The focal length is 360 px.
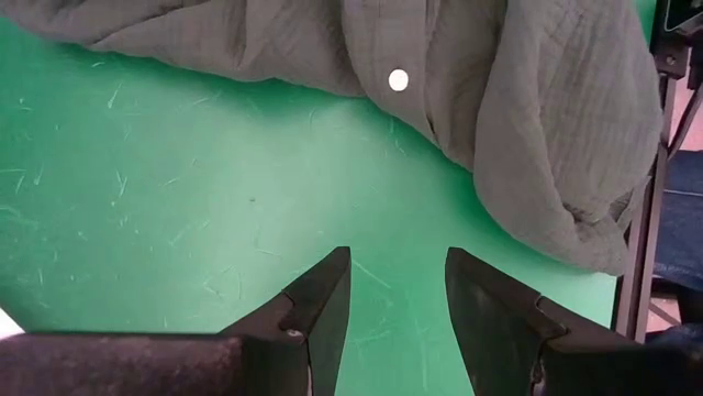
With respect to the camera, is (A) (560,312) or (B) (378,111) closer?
(A) (560,312)

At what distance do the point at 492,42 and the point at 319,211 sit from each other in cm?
14.4

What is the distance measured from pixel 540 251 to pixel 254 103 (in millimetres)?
201

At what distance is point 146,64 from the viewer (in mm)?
230

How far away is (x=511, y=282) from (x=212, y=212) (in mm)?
187

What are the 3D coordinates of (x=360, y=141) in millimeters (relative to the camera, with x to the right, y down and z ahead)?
(4, -40, 234)

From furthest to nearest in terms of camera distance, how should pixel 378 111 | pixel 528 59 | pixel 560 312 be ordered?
pixel 378 111
pixel 528 59
pixel 560 312

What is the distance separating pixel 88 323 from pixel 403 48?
0.236 metres

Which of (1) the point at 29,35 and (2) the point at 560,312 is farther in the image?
(1) the point at 29,35

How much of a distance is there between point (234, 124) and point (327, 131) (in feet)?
0.197

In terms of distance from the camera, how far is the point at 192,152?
0.224 meters

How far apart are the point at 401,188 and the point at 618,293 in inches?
6.30

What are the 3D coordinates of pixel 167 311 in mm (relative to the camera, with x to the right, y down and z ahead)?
(-111, 65, 209)

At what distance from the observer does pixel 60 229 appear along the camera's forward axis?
21.1cm

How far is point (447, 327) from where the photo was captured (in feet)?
0.723

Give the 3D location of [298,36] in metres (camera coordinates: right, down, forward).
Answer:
(-0.031, -0.092, 0.198)

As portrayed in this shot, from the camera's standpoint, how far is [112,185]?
217 mm

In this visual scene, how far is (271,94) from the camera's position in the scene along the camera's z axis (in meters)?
0.234

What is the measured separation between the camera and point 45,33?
20.6cm

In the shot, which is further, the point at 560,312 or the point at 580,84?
the point at 580,84

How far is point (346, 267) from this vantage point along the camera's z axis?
0.089 metres

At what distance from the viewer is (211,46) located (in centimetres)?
19.6

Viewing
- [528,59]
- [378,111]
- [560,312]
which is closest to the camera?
[560,312]
